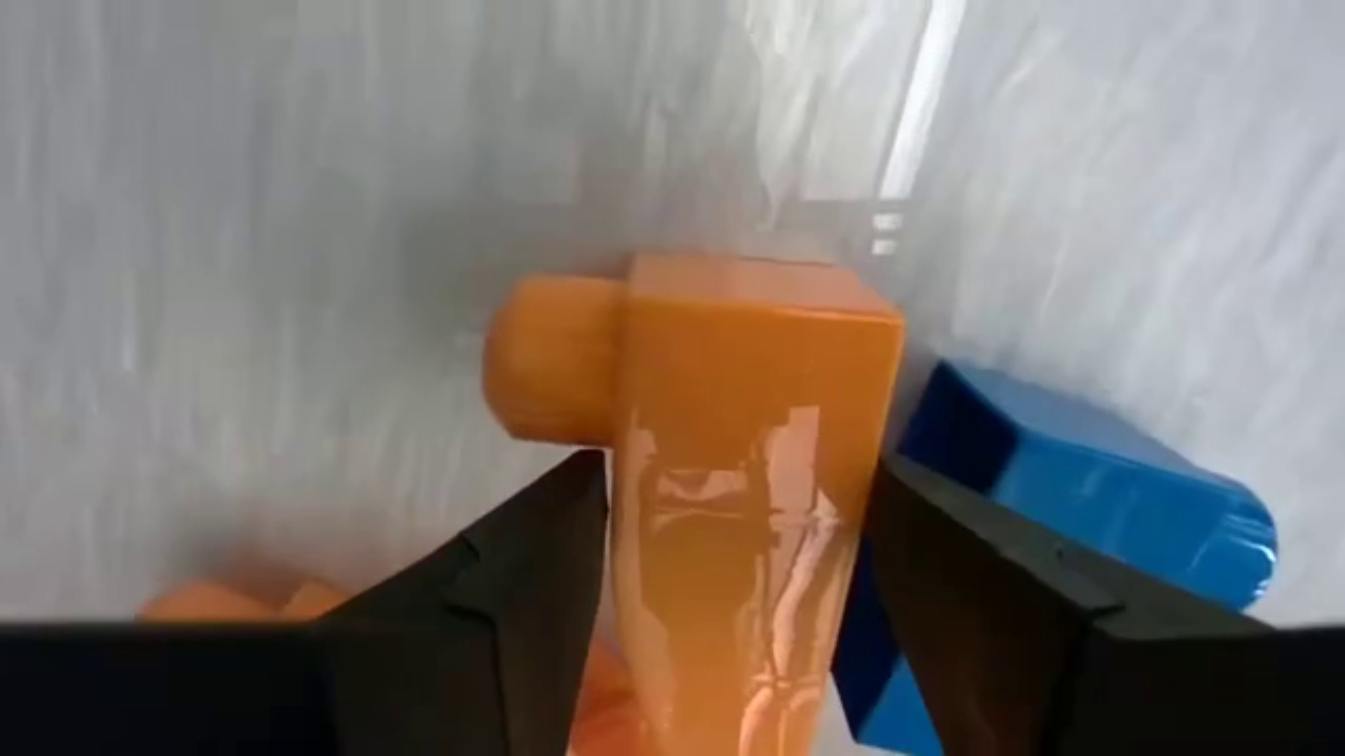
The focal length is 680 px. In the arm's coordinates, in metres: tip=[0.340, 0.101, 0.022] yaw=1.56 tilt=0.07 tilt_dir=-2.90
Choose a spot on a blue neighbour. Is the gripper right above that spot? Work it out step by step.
Blue neighbour: at (1072, 505)
Spot straight below the gripper: (733, 493)
Gap right in the picture ≈ 0.051 m
Gap up in the picture ≈ 0.002 m
Picture right, in the arm's axes = (cos(yaw), sin(yaw)) = (cos(1.56), sin(1.56)) = (0.011, 1.000)
Picture up, in the arm's axes = (-sin(yaw), cos(yaw)) = (-1.000, 0.011)
Move = gap right × picture right + gap up × picture up = 0.051 × (0.011, 1.000) + 0.002 × (-1.000, 0.011) = (-0.001, 0.051) m
Target = tip + move = (0.340, 0.101) + (-0.001, 0.051) = (0.339, 0.152) m
Length of the move = √((-0.001)² + 0.051²) = 0.051 m
Lined up (within 0.02 m)? 0.051 ≥ 0.02, so no
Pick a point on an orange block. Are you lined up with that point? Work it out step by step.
Orange block: at (747, 484)
Spot straight below the gripper: (733, 493)
Gap right in the picture ≈ 0.001 m
Gap up in the picture ≈ 0.008 m
Picture right, in the arm's axes = (cos(yaw), sin(yaw)) = (cos(1.56), sin(1.56)) = (0.011, 1.000)
Picture up, in the arm's axes = (-sin(yaw), cos(yaw)) = (-1.000, 0.011)
Move = gap right × picture right + gap up × picture up = 0.001 × (0.011, 1.000) + 0.008 × (-1.000, 0.011) = (-0.008, 0.001) m
Target = tip + move = (0.340, 0.101) + (-0.008, 0.001) = (0.332, 0.102) m
Length of the move = √((-0.008)² + 0.001²) = 0.008 m
Lined up (within 0.02 m)? 0.008 < 0.02, so yes
